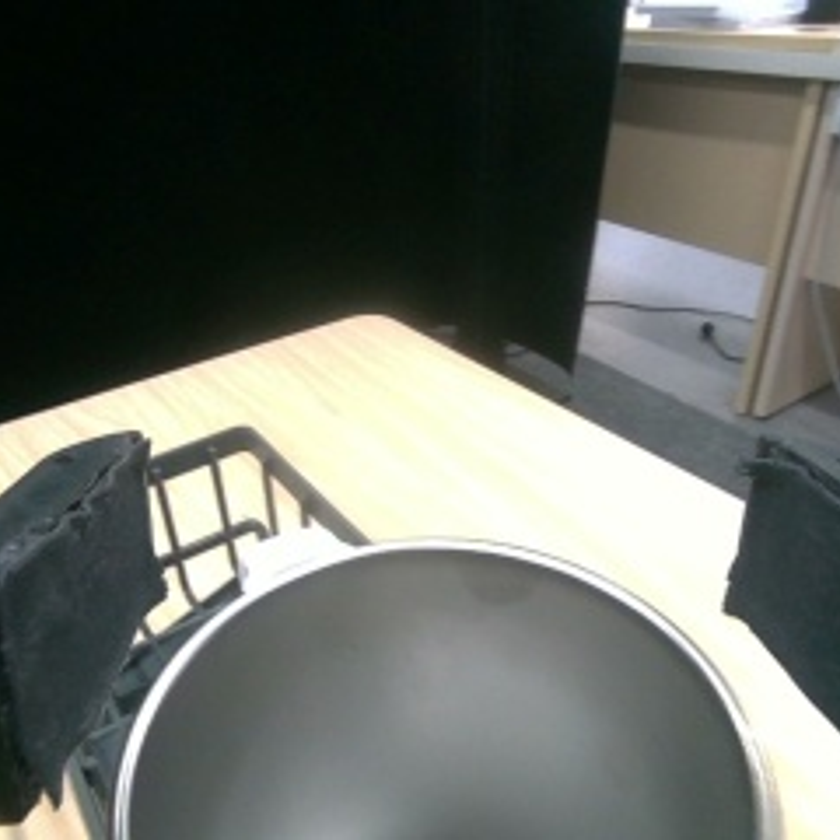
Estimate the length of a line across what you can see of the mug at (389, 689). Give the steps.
Real size ≈ 8.0 cm
Opposite edges: (152, 689), (729, 689)
Size in pixels = 729 - 152 = 577 px
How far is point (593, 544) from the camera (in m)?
0.365
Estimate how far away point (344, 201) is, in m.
1.087
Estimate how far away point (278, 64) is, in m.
0.936
